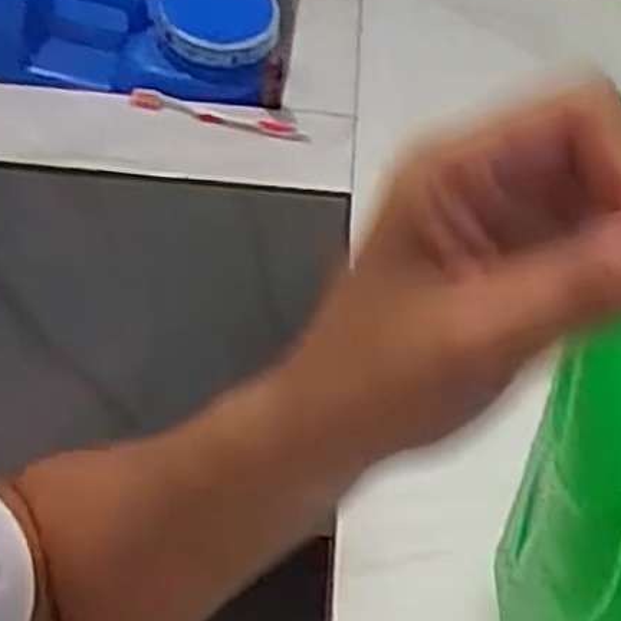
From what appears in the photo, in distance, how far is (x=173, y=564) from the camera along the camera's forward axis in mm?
347

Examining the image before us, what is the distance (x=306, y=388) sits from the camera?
25.4 centimetres

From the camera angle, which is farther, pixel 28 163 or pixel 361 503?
pixel 28 163

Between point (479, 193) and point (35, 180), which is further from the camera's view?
point (35, 180)

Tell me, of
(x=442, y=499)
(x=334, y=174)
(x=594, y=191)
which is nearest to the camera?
(x=594, y=191)

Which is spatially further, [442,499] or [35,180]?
[35,180]

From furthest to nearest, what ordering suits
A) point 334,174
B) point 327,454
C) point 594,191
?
point 334,174
point 327,454
point 594,191

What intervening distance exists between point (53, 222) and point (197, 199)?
148 millimetres

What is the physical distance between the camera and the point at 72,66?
104.7cm

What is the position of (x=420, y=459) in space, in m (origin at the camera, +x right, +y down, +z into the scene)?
(0.073, 0.099, 0.681)

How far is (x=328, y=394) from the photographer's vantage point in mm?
248

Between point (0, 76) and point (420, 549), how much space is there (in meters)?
0.669

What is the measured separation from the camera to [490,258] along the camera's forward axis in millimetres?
222

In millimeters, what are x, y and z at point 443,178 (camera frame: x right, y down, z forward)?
(29, -29, 225)

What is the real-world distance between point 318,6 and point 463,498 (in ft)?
2.560

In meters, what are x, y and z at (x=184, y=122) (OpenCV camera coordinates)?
(-0.122, -0.182, 1.007)

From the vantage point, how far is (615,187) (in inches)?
8.26

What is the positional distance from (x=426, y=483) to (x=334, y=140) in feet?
1.322

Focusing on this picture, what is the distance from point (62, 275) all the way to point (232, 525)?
761 mm

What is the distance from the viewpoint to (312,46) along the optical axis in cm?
125.5

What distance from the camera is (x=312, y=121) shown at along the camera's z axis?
1.004m

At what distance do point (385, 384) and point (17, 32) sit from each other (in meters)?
0.919

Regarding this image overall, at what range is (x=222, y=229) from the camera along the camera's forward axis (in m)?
0.969
